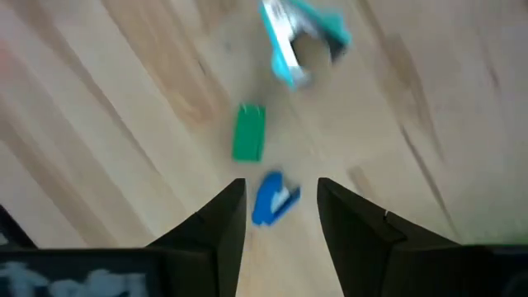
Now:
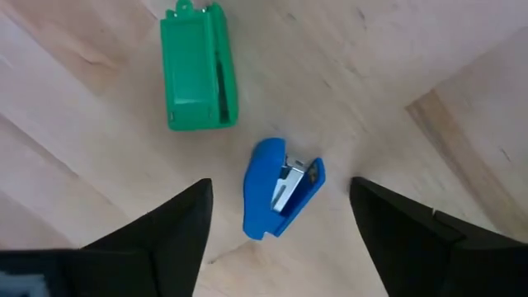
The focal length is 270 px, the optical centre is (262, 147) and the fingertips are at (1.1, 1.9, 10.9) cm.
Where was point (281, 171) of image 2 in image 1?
[277, 189]
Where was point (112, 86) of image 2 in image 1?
[200, 128]
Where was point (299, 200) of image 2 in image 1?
[285, 208]
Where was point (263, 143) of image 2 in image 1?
[271, 175]
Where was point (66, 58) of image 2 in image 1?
[178, 108]
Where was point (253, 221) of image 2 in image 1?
[259, 214]
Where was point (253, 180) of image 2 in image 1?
[262, 192]
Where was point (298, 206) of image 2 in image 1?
[283, 212]
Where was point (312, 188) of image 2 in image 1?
[292, 202]
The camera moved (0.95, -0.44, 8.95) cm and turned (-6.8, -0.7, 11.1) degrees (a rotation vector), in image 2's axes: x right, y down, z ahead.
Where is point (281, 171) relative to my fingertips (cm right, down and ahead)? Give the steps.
In image 1: (277, 189)
Lens distortion: small
Corrected for the turn = (277, 189) rotated by (6.8, 0.7, -11.1) degrees = (285, 153)
Disparity in y = 153 - 171 = -18 px
Pixels from centre = 153 - 147 = 6 px
Depth = (focal length * move down - pixels from centre * move ahead) / disparity = (270 * (-0.44) - 6 * 8.95) / (-18) = (-118.8 - 53.7) / (-18) = -172.5 / (-18) = 9.6 cm
Right of the camera = (x - centre x) * depth / focal length = (281 - 262) * 9.6 / 270 = 0.7 cm
Down from the camera = (y - centre y) * depth / focal length = (171 - 147) * 9.6 / 270 = 0.9 cm
From the fingertips = (right, down, depth) - fingertips = (0.7, 0.9, 9.6) - (1.1, 1.9, 10.9) = (-0.4, -1.0, -1.3) cm
Between the fingers? maybe
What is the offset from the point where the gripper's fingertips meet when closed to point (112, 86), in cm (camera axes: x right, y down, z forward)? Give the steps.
In image 1: (200, 128)
Lens distortion: small
Corrected for the turn = (200, 128) rotated by (6.8, 0.7, -11.1) degrees = (197, 108)
Disparity in x = 197 - 112 = 85 px
Pixels from centre = 197 - 262 = -65 px
Depth = (focal length * move right - pixels from centre * move ahead) / disparity = (270 * 0.95 - (-65) * 8.95) / 85 = (256.5 - (-581.75)) / 85 = 838.25 / 85 = 9.9 cm
Right of the camera = (x - centre x) * depth / focal length = (112 - 262) * 9.9 / 270 = -5.5 cm
Down from the camera = (y - centre y) * depth / focal length = (86 - 147) * 9.9 / 270 = -2.2 cm
From the fingertips = (right, down, depth) - fingertips = (-5.5, -2.2, 9.9) - (1.1, 1.9, 10.9) = (-6.6, -4.1, -1.0) cm
Between the fingers? no
